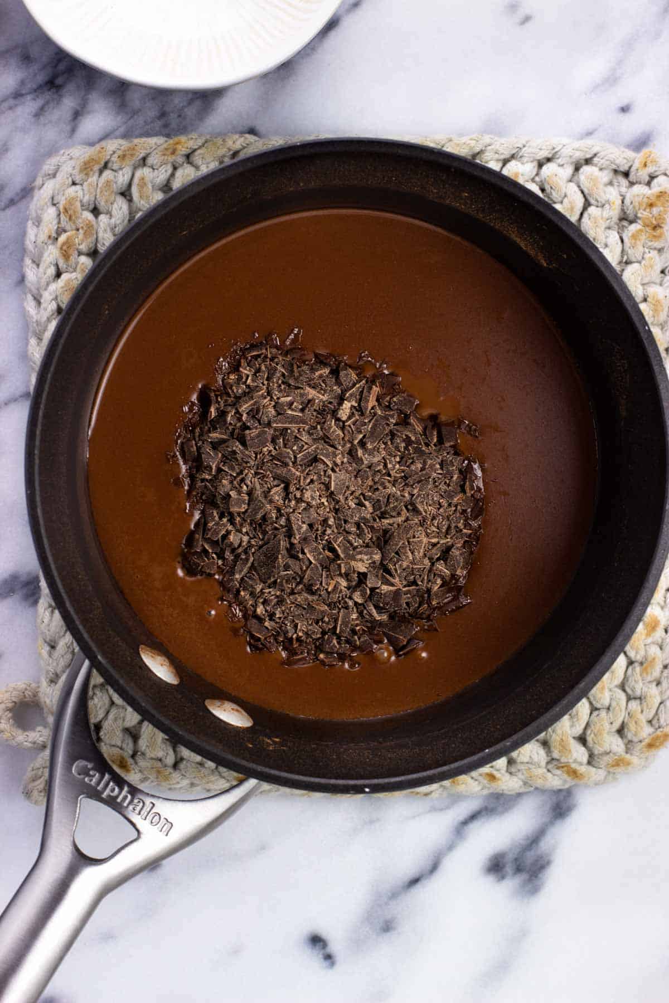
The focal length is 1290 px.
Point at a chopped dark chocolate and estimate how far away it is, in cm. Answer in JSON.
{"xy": [327, 504], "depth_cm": 38.6}
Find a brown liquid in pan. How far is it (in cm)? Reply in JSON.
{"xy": [434, 358], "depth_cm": 39.0}
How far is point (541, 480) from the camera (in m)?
0.393
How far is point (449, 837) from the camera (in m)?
0.446
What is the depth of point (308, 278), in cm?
38.9
